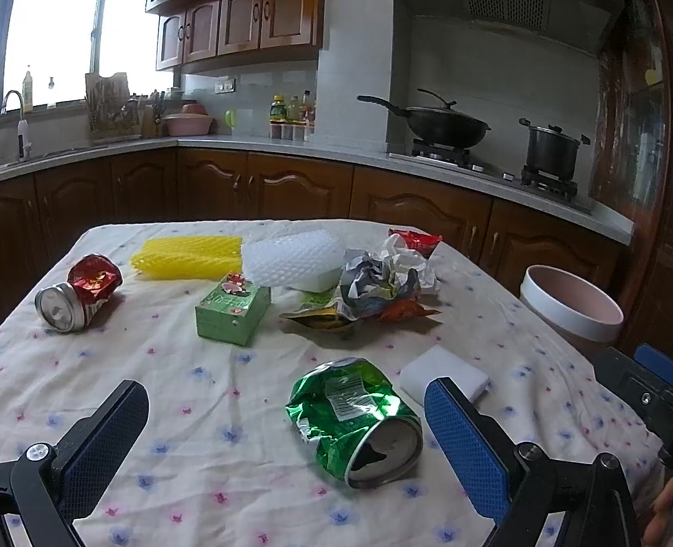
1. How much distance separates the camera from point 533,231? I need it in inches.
34.0 in.
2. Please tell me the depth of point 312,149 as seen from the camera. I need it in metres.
1.097 m.
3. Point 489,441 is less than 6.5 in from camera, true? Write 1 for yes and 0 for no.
1
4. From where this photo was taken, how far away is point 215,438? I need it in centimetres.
18.9 cm.
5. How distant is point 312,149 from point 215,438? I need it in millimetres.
1053 mm.
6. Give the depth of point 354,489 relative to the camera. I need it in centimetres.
17.2 cm.
